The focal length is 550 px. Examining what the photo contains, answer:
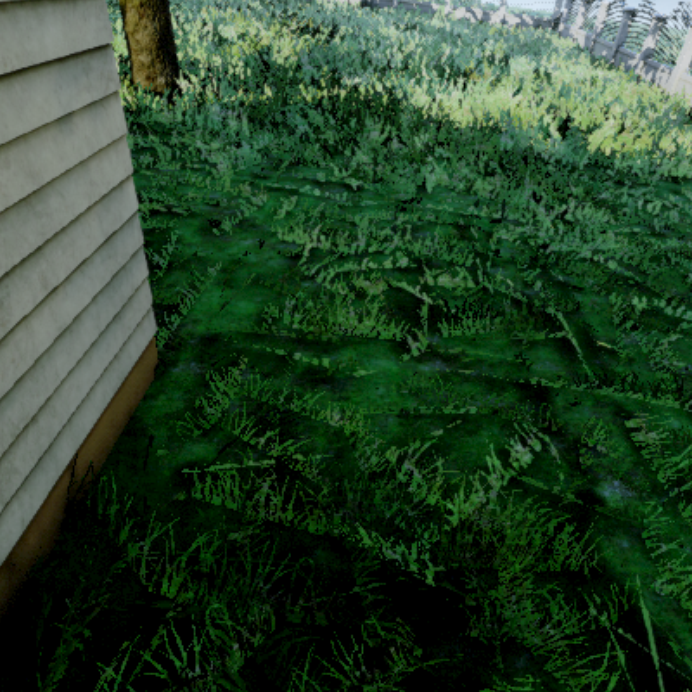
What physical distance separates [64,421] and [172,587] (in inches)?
43.7

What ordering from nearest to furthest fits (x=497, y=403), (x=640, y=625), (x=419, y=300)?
(x=640, y=625), (x=497, y=403), (x=419, y=300)

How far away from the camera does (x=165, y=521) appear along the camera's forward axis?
11.4 ft

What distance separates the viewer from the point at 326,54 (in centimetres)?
1593

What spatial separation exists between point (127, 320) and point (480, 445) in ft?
8.94

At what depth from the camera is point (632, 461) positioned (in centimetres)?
418

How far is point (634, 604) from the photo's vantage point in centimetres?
319

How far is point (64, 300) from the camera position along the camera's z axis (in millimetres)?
3095

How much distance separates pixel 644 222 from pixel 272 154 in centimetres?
621

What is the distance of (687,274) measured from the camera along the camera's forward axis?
711 cm

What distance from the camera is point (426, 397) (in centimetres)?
464

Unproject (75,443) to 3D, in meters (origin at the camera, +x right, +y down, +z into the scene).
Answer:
(-1.60, 0.58, 3.36)

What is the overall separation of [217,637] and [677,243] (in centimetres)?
798

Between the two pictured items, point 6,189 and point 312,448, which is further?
point 312,448

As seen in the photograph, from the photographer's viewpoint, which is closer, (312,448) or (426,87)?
(312,448)

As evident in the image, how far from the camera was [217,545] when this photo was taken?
3304 millimetres

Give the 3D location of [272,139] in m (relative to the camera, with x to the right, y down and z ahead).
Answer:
(-1.33, -3.78, 10.35)

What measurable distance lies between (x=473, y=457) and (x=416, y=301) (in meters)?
2.27

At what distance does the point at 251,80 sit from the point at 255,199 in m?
8.17

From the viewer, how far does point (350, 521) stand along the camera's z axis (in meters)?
3.39

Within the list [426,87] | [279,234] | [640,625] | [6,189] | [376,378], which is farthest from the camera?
[426,87]

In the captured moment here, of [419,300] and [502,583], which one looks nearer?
[502,583]

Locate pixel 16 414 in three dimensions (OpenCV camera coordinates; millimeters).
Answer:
(-1590, 335, 2765)
